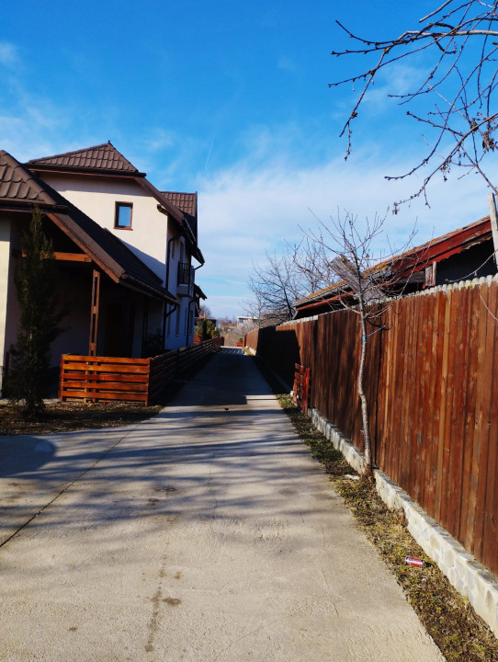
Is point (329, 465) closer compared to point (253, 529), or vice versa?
point (253, 529)

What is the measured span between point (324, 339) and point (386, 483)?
4.85 metres

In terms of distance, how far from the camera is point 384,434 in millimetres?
5398

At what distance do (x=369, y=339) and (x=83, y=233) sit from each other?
6974mm

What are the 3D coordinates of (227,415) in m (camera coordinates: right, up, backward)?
(-0.44, -1.73, -10.14)

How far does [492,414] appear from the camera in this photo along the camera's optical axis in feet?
9.91

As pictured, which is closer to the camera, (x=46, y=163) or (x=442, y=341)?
(x=442, y=341)

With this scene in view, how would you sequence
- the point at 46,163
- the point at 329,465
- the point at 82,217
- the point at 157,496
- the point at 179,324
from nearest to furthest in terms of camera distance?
the point at 157,496 → the point at 329,465 → the point at 82,217 → the point at 46,163 → the point at 179,324

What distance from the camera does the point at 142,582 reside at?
334cm

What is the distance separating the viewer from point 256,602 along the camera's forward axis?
125 inches

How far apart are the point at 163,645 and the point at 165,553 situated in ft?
3.68

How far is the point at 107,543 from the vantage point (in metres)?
3.91

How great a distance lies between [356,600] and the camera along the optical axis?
10.6ft

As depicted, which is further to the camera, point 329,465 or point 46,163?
point 46,163

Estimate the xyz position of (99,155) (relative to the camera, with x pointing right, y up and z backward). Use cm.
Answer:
(-574, 673, -1892)

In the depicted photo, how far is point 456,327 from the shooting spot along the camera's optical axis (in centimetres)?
366

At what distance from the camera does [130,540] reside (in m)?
4.00

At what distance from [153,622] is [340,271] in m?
4.74

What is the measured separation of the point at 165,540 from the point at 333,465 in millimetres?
3085

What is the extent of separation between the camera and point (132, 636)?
2.76 m

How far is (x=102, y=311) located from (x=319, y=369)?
34.2 ft

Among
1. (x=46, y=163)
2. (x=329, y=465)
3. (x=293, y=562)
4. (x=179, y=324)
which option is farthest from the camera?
(x=179, y=324)

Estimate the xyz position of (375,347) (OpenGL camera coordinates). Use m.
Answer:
(1.53, -0.19, -5.97)
